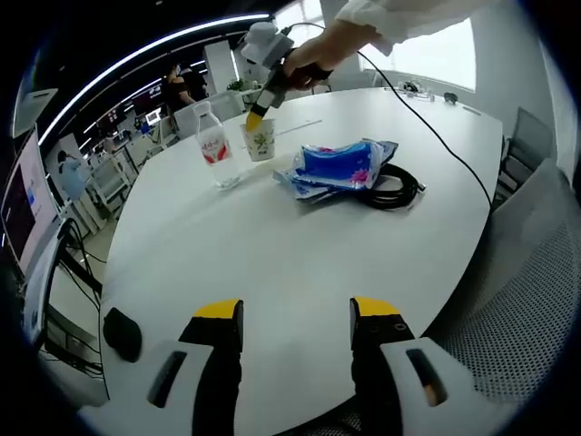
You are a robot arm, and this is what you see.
Q1. How far is it from pixel (x=388, y=97) over to pixel (x=186, y=168) in mm?
A1. 1141 mm

Q2. depth of pixel (x=199, y=202)
Use mm.
A2. 348 mm

Q3. Pixel (x=240, y=321) or pixel (x=211, y=276): which one is nearer the camera?
A3. pixel (x=240, y=321)

Q4. Check which of pixel (x=157, y=254) and pixel (x=388, y=97) is farther from the camera.
A4. pixel (x=388, y=97)

Q5. the depth at pixel (x=186, y=168) in mm?
A5. 509 mm

Q6. How far into the scene is pixel (x=335, y=193), counting from the camera in mm?
A6. 272 mm

Q7. How much distance lies between pixel (x=211, y=276) and pixel (x=157, y=254), point to point in mm?
A7. 137 mm

